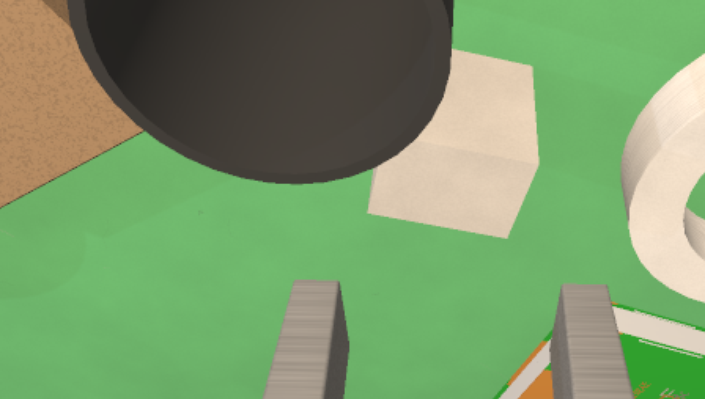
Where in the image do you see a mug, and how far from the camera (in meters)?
(271, 11), 0.207 meters

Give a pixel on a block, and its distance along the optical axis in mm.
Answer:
(468, 153), 217 mm

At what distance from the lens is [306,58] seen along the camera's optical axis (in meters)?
0.20

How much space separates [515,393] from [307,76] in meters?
0.23

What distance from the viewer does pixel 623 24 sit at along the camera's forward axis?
0.23 meters

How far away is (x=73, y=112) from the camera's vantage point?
250 millimetres

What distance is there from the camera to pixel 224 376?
0.40m

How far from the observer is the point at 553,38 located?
0.24 meters

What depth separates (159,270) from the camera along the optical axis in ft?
1.13

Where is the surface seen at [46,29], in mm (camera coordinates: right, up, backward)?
(-82, 46, -229)

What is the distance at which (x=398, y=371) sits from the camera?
1.249ft

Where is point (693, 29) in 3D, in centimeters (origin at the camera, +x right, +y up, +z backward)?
(10.2, 5.2, -23.2)

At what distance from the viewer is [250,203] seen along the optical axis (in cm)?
30.8
